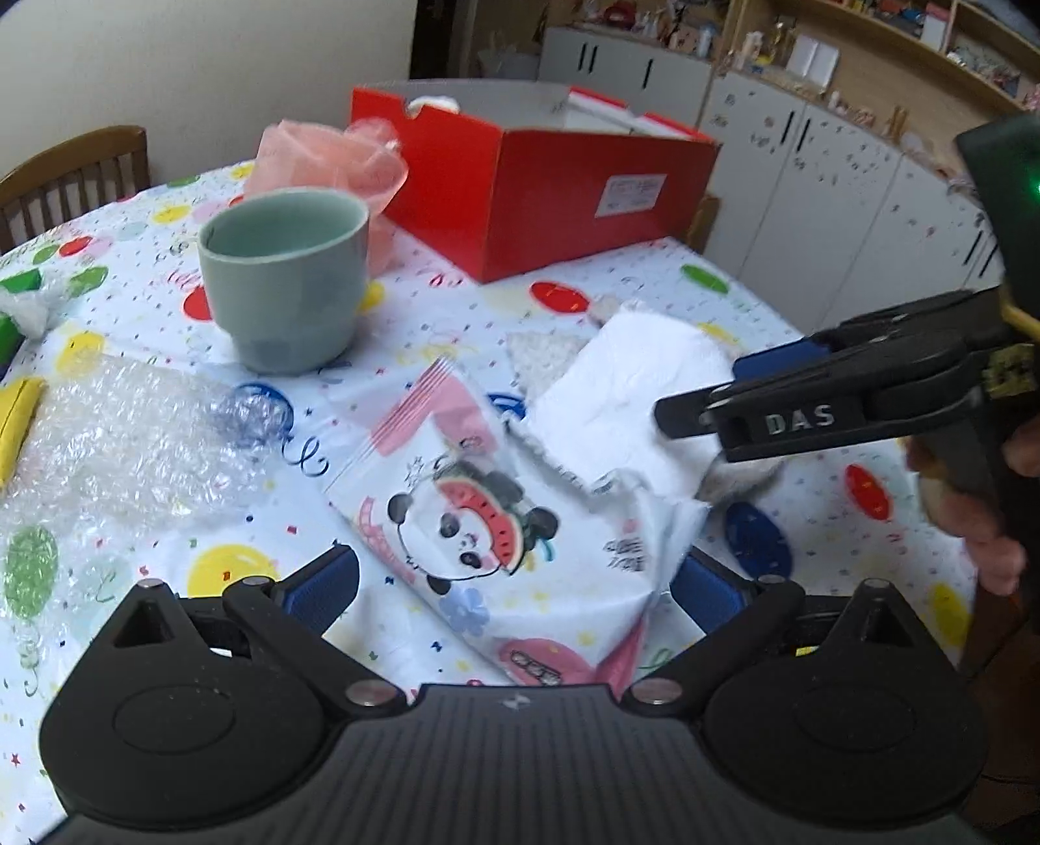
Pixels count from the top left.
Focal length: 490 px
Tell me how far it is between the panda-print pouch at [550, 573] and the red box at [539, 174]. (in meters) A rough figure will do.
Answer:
About 0.24m.
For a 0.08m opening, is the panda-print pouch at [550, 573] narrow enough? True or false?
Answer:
true
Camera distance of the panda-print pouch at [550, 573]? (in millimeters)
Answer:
Maybe 137mm.
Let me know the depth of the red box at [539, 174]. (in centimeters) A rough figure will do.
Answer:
Depth: 27cm.
